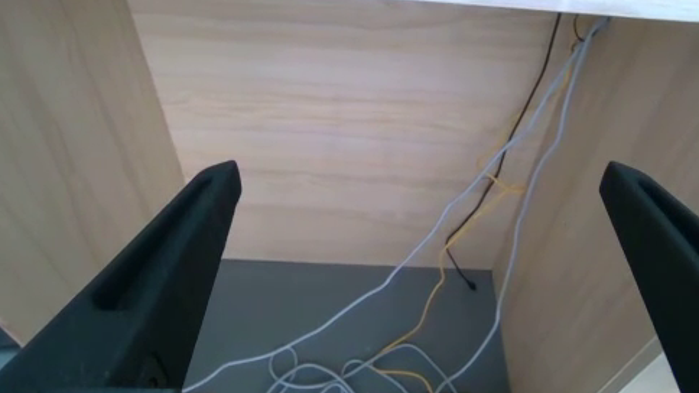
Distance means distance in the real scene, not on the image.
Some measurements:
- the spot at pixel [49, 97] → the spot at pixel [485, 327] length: 947 millimeters.
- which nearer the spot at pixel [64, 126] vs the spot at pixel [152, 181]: The spot at pixel [64, 126].
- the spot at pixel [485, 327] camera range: 1122 millimeters.
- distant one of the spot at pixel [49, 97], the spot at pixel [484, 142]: The spot at pixel [484, 142].
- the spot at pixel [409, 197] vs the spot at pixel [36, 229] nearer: The spot at pixel [36, 229].
